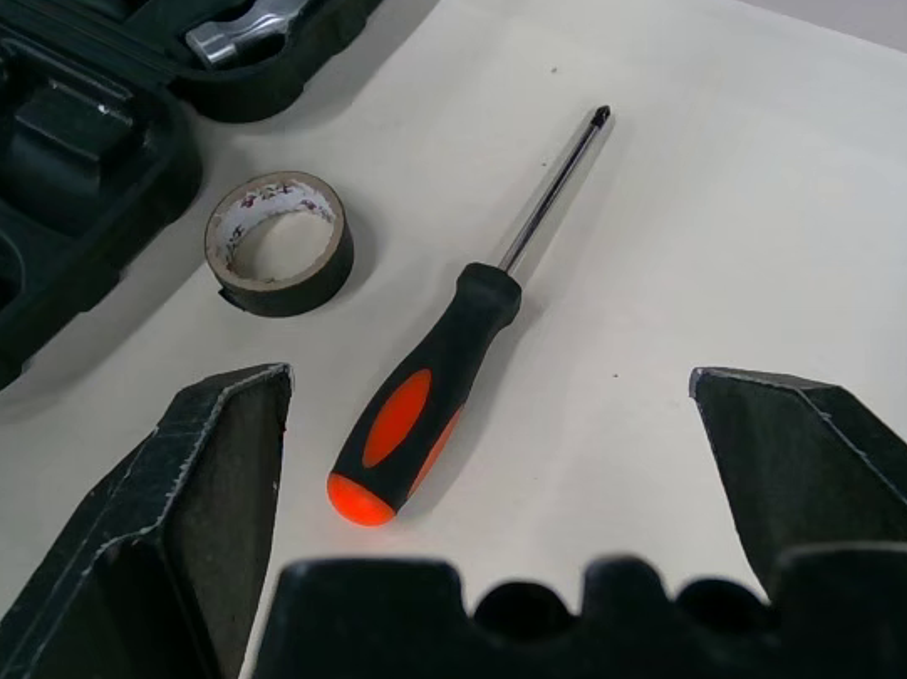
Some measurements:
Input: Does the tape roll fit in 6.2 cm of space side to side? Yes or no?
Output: Yes
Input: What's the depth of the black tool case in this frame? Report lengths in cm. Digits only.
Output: 24.7
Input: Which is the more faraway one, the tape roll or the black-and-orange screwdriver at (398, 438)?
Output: tape roll
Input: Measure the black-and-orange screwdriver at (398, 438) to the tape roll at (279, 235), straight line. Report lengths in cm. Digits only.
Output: 9.5
